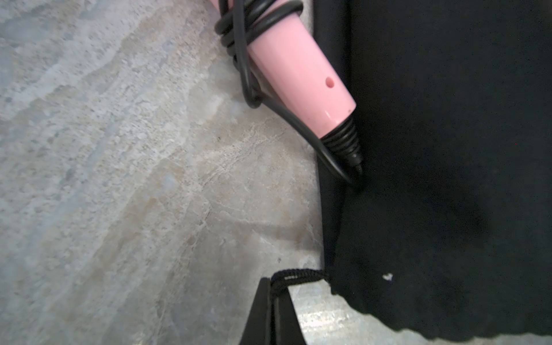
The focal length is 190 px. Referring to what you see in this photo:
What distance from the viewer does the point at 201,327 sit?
0.340 feet

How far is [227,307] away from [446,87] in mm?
150

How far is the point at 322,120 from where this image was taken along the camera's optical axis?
11.0 cm

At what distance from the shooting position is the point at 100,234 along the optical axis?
0.322 ft

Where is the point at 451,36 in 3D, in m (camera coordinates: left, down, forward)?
(-0.081, -0.059, 0.088)

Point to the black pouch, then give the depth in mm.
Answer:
(447, 150), 84 mm

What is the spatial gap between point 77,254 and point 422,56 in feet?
0.631

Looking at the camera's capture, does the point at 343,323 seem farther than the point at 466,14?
Yes

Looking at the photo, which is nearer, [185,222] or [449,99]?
[449,99]

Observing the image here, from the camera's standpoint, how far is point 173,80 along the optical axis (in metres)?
0.118

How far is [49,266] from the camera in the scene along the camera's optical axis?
0.300ft

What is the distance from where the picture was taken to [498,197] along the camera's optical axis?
7.4cm

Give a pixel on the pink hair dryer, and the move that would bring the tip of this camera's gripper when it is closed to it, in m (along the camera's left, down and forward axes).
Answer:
[298, 65], offset (-0.014, -0.106, 0.008)

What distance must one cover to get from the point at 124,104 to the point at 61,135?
0.033 meters

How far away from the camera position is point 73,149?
100 mm

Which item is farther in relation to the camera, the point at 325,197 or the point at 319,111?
the point at 325,197

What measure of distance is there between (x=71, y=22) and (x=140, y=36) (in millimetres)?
34

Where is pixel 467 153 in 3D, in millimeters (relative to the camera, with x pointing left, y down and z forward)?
(-81, -9, 80)

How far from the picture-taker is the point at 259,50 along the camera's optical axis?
105mm
